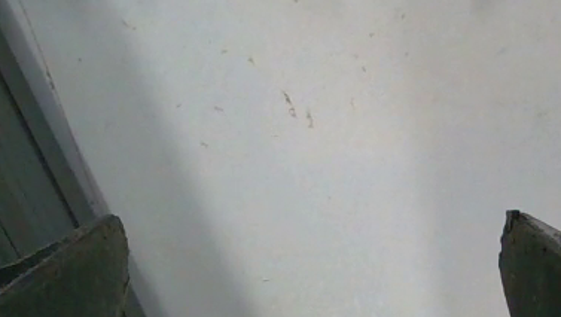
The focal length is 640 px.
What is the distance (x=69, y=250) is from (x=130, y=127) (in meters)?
0.082

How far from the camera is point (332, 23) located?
0.592 ft

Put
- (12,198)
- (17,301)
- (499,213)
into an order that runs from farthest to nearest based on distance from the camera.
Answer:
(499,213) → (12,198) → (17,301)

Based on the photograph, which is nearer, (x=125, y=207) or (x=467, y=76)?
(x=467, y=76)

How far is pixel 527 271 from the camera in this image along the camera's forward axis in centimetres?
12.8

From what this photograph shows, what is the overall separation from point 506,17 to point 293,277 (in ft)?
0.341

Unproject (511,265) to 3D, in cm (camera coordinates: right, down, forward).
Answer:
(5.1, 2.4, 13.9)

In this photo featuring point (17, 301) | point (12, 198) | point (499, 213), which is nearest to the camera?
point (17, 301)

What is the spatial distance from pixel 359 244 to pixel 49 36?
0.112 meters

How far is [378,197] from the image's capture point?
7.80 inches

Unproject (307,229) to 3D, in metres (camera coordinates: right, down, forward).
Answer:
(0.009, 0.023, 0.204)

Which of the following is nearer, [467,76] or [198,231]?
[467,76]

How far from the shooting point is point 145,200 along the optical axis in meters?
0.204

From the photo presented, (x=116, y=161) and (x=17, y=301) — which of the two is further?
(x=116, y=161)

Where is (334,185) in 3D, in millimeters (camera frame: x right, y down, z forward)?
(17, 8, 198)

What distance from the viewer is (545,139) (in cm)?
18.8

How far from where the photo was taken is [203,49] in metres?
0.186

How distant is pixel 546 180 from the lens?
19.2cm

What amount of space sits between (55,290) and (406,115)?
0.114 m

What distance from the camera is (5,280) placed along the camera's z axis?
0.336 feet

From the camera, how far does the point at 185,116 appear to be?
193 mm

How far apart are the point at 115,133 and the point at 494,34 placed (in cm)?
11.5
